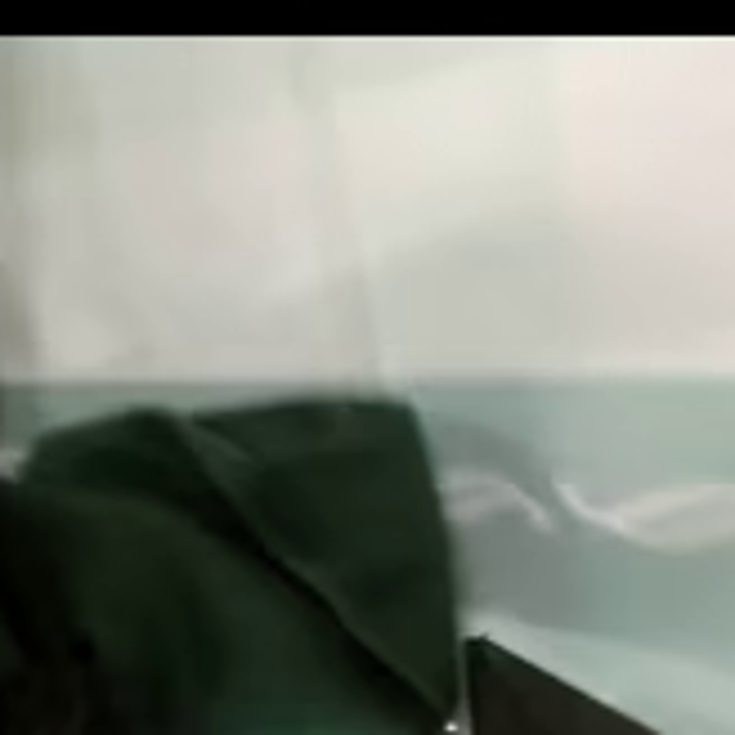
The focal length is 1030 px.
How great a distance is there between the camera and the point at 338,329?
176 mm

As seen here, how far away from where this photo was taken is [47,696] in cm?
15.7

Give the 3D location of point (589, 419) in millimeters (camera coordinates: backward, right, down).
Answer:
(-159, 33, 8)

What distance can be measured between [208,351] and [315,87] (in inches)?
2.11

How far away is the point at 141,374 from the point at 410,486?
0.202 feet

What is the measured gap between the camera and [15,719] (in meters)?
0.145

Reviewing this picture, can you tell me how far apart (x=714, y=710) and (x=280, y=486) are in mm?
79

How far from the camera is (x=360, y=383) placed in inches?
6.99

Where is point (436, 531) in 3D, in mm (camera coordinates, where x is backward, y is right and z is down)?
(-178, 12, 28)

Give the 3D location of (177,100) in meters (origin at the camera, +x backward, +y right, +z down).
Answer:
(-0.178, -0.033, -0.045)

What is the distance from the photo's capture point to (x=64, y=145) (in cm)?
19.4

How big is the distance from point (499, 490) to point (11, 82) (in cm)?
11.9

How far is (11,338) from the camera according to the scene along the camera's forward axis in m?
0.219

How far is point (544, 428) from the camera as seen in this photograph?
0.163 meters

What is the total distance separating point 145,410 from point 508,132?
90 millimetres

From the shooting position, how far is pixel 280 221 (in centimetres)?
17.5

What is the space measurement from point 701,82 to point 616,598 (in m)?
0.078

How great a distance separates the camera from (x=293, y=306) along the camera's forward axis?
0.589ft
